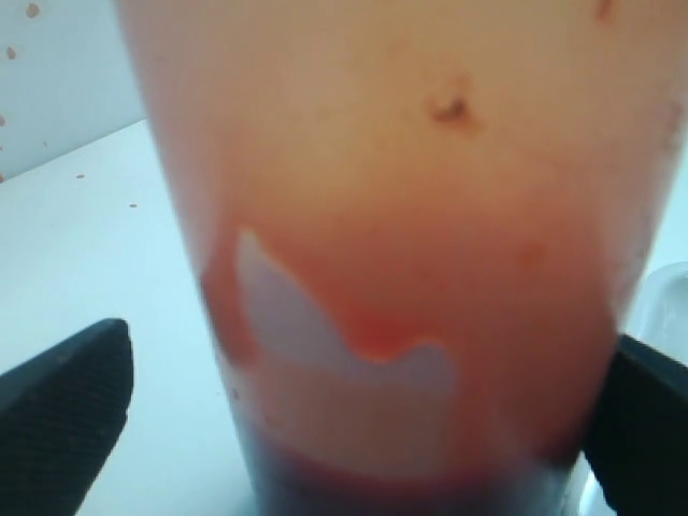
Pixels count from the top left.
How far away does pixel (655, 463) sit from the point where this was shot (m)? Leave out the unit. 0.079
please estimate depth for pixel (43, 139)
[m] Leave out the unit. 0.300
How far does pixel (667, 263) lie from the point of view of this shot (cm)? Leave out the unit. 20.6
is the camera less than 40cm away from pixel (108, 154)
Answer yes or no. Yes
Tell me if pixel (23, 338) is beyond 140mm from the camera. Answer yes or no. Yes
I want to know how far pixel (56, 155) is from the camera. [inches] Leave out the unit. 12.2
